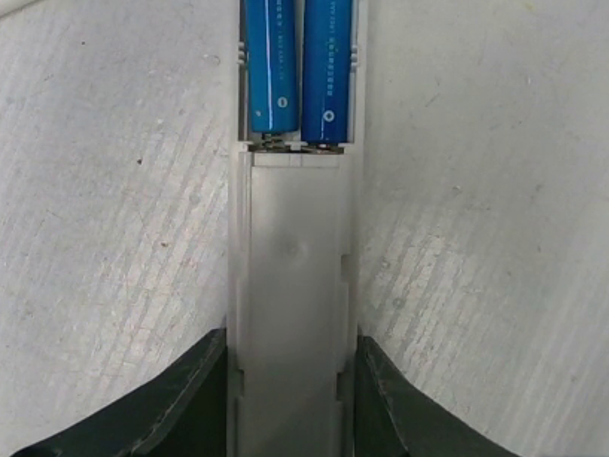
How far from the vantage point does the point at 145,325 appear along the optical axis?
0.489ft

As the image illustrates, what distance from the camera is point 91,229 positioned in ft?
0.48

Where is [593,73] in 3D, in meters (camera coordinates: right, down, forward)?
(0.072, -0.038, 0.147)

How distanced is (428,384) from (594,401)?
46 millimetres

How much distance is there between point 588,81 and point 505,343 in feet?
0.23

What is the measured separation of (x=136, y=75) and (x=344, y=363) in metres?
0.09

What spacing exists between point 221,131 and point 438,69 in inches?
2.18

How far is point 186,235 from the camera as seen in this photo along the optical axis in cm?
14.8

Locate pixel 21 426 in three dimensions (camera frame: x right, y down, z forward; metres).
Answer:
(-0.075, 0.052, 0.150)

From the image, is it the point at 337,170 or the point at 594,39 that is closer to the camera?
the point at 337,170

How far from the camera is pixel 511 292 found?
0.15m

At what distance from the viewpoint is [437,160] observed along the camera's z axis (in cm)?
14.8

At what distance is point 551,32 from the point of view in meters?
0.15

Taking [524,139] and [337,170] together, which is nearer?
[337,170]

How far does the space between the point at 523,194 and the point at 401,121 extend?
36 mm

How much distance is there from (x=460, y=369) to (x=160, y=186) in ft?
0.30

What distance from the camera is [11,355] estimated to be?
14.9 centimetres

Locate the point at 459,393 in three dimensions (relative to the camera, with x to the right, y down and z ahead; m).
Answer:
(0.041, 0.044, 0.151)

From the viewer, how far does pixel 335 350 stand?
126 millimetres

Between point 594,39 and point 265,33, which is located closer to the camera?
point 265,33

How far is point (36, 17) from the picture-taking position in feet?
0.47
